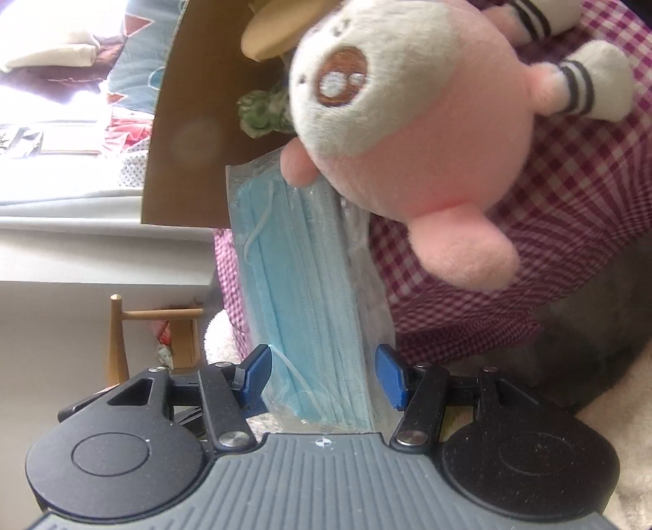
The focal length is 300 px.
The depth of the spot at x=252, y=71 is 6.4 in.
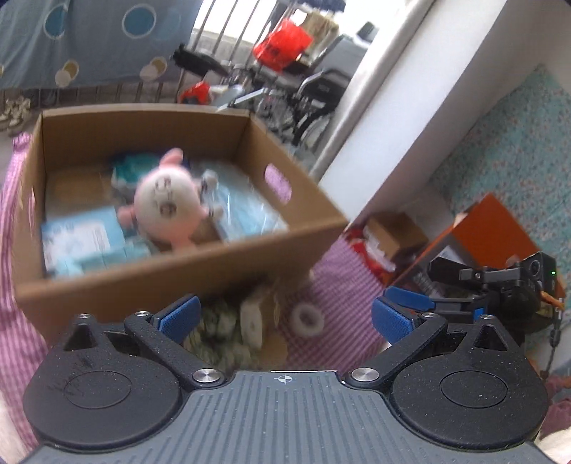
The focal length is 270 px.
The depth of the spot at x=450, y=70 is 27.7 in.
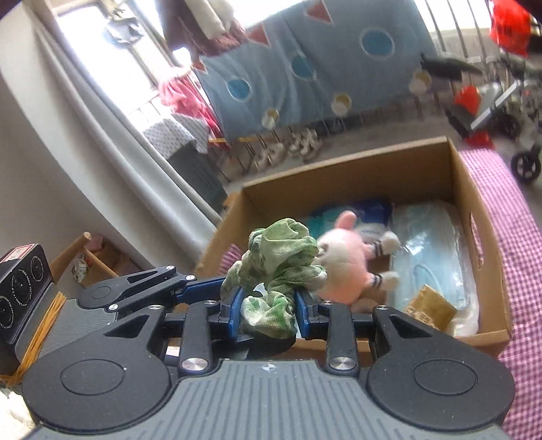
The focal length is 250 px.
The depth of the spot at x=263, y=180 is 17.4 in.
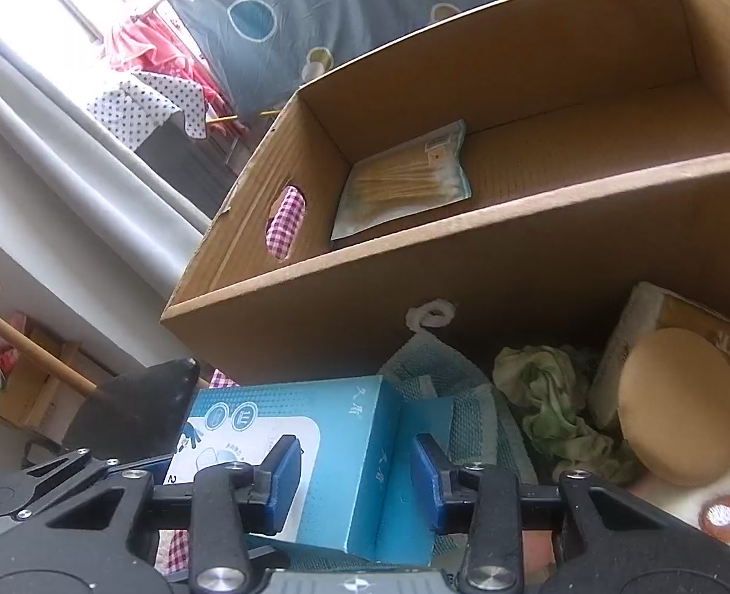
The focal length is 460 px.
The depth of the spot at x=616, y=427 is 5.5 in.
